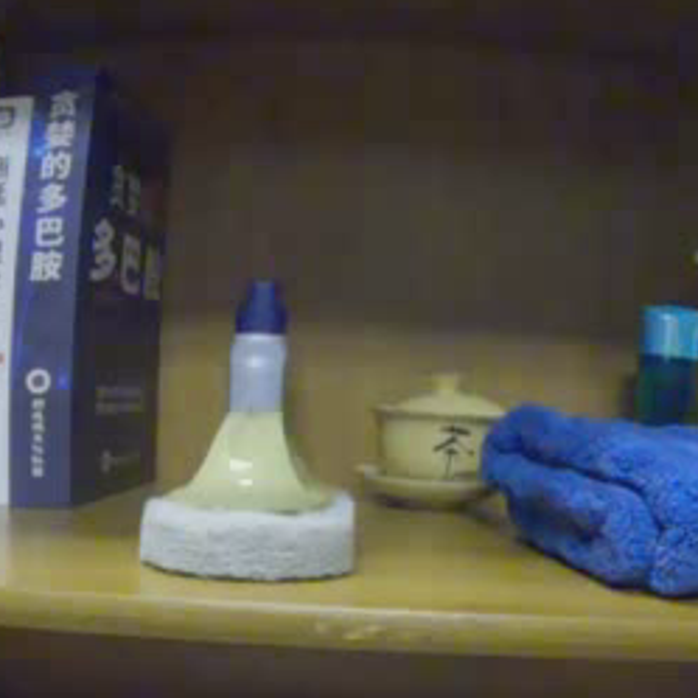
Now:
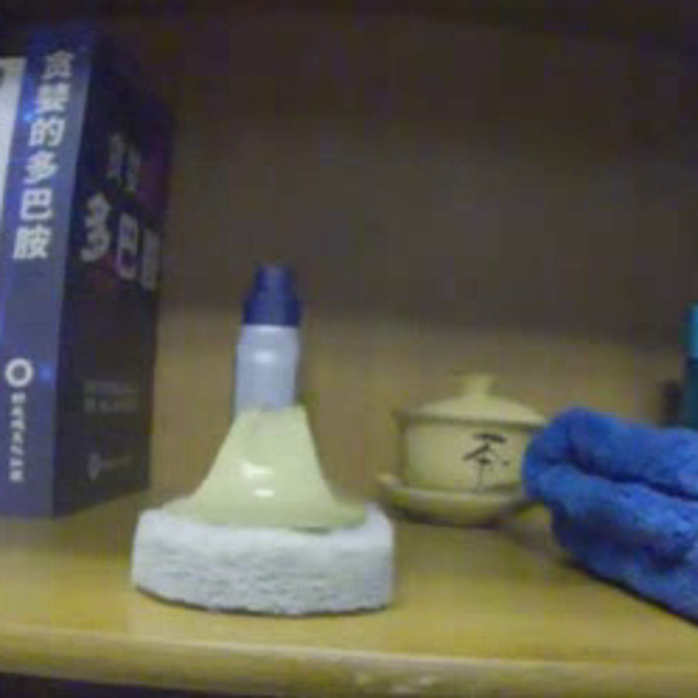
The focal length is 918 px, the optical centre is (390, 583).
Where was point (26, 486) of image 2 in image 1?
[46, 481]
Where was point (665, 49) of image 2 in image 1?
[624, 64]
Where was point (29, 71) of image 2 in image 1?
[38, 109]
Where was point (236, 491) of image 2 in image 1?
[223, 481]
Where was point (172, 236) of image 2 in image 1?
[172, 252]
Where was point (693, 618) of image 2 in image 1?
[607, 581]
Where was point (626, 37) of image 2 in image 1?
[587, 55]
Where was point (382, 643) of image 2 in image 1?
[344, 600]
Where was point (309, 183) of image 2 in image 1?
[295, 200]
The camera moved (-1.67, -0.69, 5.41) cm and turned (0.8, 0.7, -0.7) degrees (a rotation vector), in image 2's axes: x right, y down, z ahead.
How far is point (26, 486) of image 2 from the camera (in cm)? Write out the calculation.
In image 1: (46, 481)
Lens distortion: too large to triangulate
Depth by eye ≈ 37.2 cm
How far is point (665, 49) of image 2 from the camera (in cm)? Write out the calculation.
In image 1: (624, 64)
Lens distortion: too large to triangulate
Depth by eye ≈ 47.7 cm
